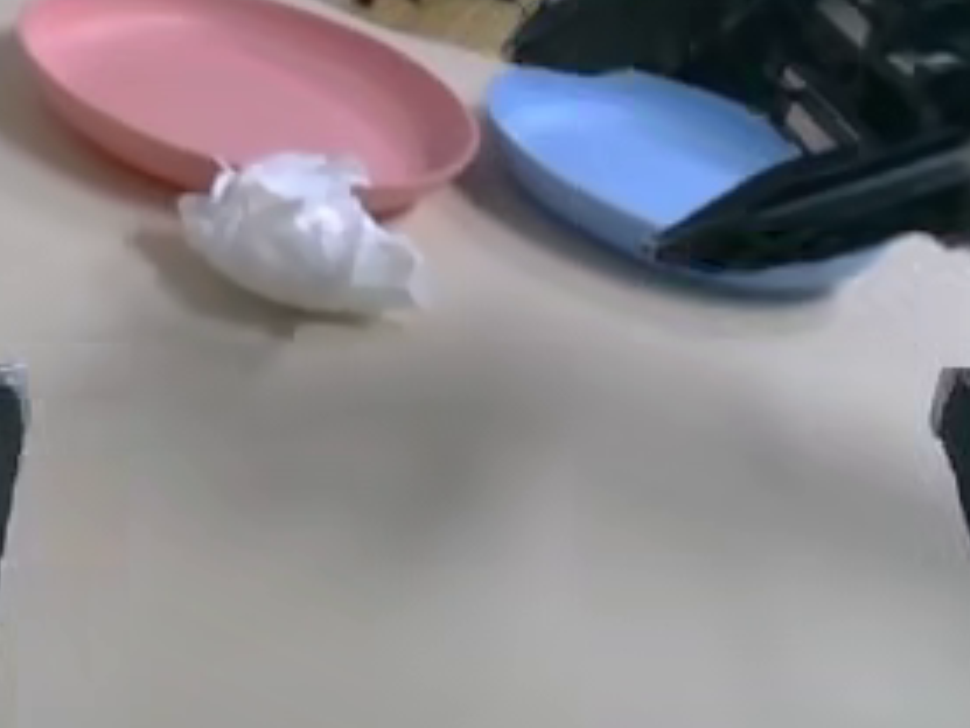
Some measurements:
Q: Give the 3D distance separating the salmon pink plate at x=187, y=78 and the tissue at x=278, y=225. Report lengths in centimeters.
A: 17.8 centimeters
Q: Hey, how wide's the tissue? Report lengths in centimeters.
A: 6.6 centimeters
Q: How far does the tissue lie from the point of view of this shot? Report lengths in centimeters.
A: 43.4 centimeters
